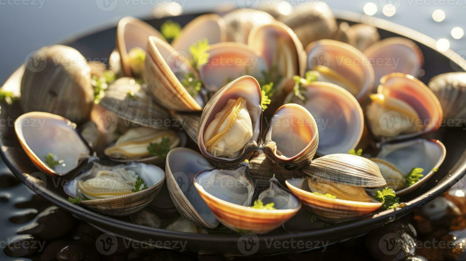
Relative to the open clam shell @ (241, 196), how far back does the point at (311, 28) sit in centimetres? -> 10.1
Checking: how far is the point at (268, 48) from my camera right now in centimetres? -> 28.8
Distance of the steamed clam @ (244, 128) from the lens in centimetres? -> 22.8
